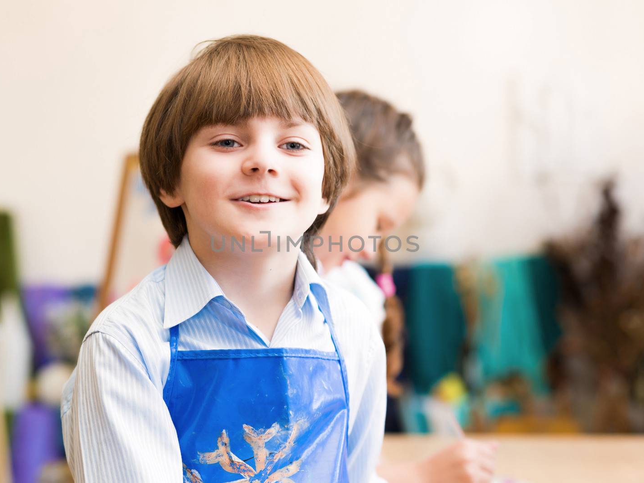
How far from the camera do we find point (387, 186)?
3.93 feet

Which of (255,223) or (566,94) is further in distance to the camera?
(566,94)

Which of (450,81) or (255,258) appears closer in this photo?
(255,258)

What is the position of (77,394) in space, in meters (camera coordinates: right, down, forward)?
(-0.25, 0.15, 0.67)

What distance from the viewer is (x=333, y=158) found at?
780 mm

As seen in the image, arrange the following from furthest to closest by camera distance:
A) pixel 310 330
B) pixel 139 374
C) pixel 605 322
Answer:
1. pixel 605 322
2. pixel 310 330
3. pixel 139 374

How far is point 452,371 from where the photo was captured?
2.71 meters

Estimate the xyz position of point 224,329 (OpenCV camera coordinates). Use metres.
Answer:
(-0.11, 0.10, 0.73)

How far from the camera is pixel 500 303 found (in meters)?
2.66

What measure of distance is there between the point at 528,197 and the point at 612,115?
0.52 metres

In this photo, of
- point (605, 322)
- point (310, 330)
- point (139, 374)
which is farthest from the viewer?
point (605, 322)

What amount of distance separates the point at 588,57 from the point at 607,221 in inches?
31.0

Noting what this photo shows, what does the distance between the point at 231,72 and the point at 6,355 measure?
2.55m

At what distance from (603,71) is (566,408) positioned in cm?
148

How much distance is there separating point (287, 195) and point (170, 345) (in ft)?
0.65

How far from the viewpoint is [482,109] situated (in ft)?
9.76

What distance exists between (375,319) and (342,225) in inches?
7.1

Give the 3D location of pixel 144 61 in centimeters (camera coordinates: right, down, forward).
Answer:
(-76, -77, 287)

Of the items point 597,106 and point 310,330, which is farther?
point 597,106

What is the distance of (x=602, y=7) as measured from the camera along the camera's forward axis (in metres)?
2.97

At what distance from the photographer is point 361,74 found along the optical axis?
2.91 meters

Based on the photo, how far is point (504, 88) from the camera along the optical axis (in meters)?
2.97

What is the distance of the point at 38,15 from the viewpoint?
2.89m
